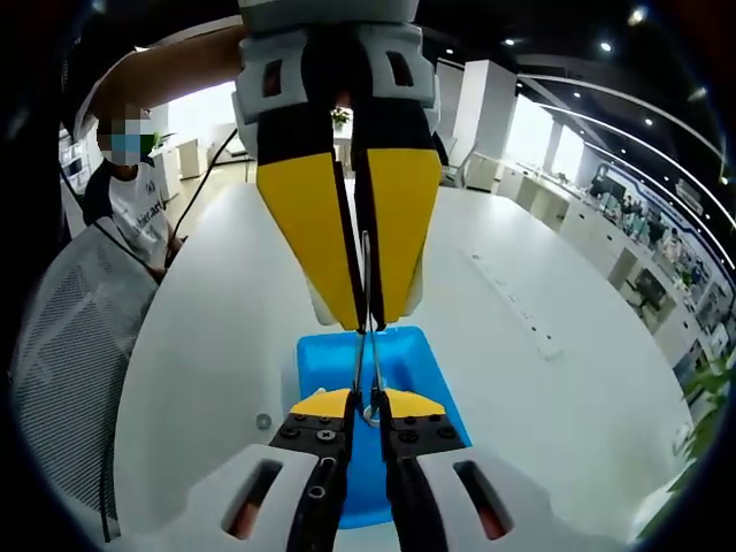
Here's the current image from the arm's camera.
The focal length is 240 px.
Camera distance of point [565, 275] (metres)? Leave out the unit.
0.490

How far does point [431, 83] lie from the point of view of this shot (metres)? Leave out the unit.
0.063

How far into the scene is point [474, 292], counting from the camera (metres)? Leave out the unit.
0.382

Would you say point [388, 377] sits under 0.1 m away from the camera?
No.

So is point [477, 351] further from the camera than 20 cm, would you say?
Yes.

